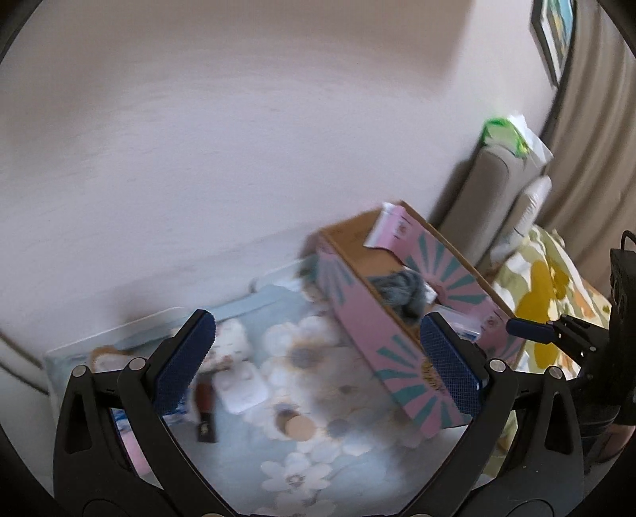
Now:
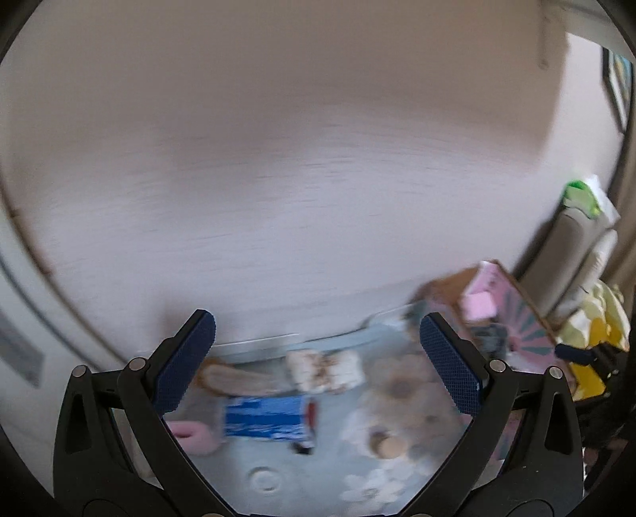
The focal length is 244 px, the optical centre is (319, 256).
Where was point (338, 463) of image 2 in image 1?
[247, 449]
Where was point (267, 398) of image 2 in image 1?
hidden
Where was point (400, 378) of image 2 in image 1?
[302, 345]
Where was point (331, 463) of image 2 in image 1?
[239, 449]
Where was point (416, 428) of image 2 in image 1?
[330, 402]
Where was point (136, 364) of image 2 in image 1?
on the gripper
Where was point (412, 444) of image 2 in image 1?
[329, 421]
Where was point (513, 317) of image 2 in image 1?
[431, 265]
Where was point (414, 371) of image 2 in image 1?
[317, 336]
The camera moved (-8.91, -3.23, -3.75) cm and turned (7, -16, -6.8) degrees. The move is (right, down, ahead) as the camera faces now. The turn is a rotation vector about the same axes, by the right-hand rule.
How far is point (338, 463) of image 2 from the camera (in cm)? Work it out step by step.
Match in image 1: (247, 449)
Lens distortion: too large to triangulate
Depth ≈ 25.9 cm
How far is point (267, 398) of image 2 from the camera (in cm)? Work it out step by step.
Match in image 1: hidden, so can't triangulate
Depth ≈ 31.4 cm
